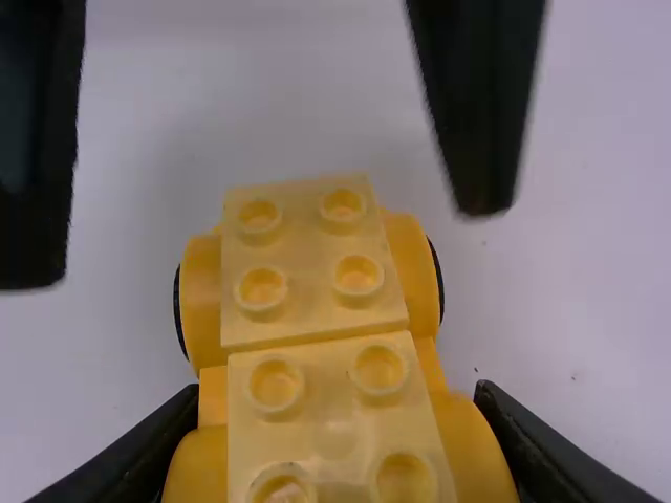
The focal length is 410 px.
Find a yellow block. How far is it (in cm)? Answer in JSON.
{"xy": [331, 421], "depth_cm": 6.4}
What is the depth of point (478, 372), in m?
0.108
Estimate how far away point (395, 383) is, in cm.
6.7
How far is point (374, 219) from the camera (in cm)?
8.4
